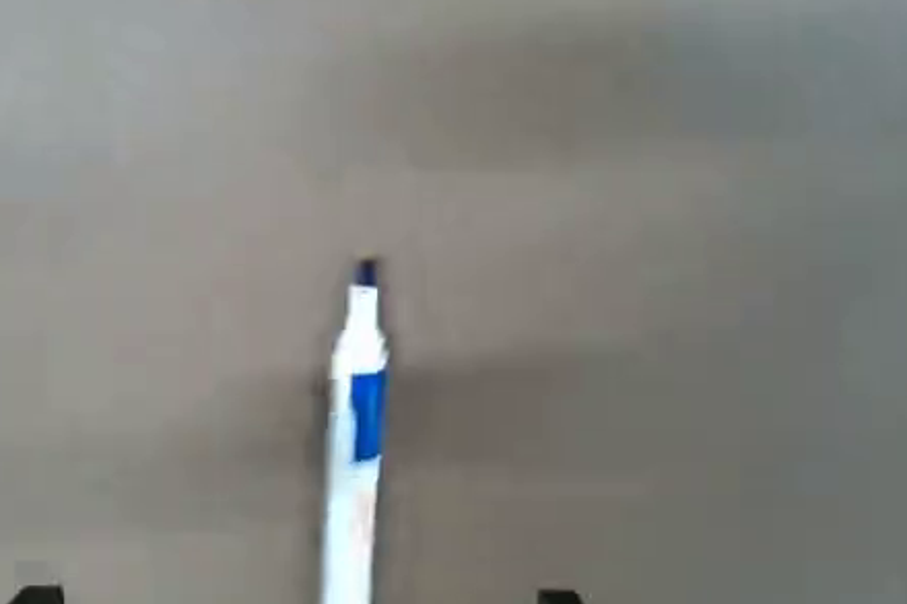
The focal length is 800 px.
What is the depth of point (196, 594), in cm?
26.7
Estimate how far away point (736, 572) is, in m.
0.256
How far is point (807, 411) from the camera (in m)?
0.239
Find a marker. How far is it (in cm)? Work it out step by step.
Position in the image: (351, 475)
Opposite edges: (323, 471), (379, 474)
Span in the image = sqrt((379 - 323)^2 + (474 - 471)^2) = 56 px
Real span ≈ 1.7 cm
Depth = focal length * real span / span in the image = 800 * 1.7 / 56 = 24.3 cm
